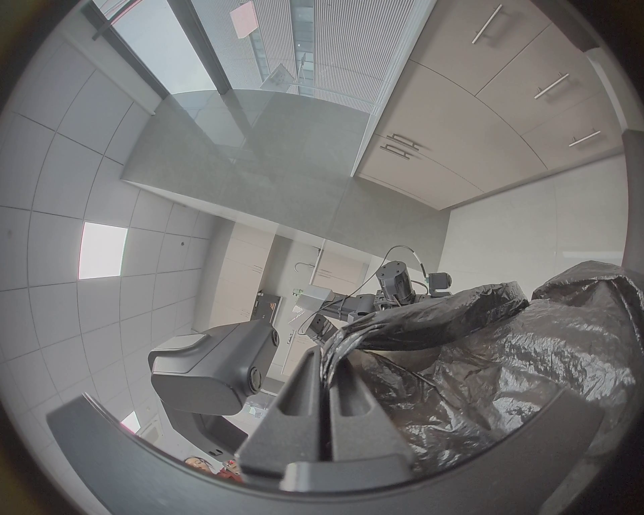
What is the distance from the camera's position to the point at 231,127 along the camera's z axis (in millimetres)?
1000

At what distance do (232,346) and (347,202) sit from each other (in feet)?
3.416

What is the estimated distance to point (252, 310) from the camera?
266.7 centimetres

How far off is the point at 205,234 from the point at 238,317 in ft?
5.094

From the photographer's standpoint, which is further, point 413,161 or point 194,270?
point 194,270

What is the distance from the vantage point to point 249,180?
3.337ft

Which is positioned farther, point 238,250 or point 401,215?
point 238,250

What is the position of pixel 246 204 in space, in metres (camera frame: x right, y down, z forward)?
(-0.470, -0.333, 1.020)

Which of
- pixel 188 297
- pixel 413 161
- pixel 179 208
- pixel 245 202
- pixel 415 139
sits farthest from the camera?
pixel 188 297

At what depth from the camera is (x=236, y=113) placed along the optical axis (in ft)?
3.276

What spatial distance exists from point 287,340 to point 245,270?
140.7 centimetres

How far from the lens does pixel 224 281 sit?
264.1 centimetres

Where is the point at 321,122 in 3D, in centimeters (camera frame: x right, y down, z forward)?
(0.6, -93.9, 103.0)

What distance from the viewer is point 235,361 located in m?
0.104

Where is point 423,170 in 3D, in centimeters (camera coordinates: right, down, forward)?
(52.4, -44.0, 75.2)

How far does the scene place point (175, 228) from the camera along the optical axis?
199.4 centimetres

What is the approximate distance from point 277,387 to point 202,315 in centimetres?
198.8

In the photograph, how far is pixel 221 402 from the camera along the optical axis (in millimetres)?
86

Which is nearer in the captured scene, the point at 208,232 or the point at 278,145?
the point at 278,145

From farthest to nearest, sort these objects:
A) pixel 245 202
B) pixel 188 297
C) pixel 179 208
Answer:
1. pixel 188 297
2. pixel 179 208
3. pixel 245 202

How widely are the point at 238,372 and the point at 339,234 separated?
0.992m

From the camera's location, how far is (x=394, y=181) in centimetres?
96.0

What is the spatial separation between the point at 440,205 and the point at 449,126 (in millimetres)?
663
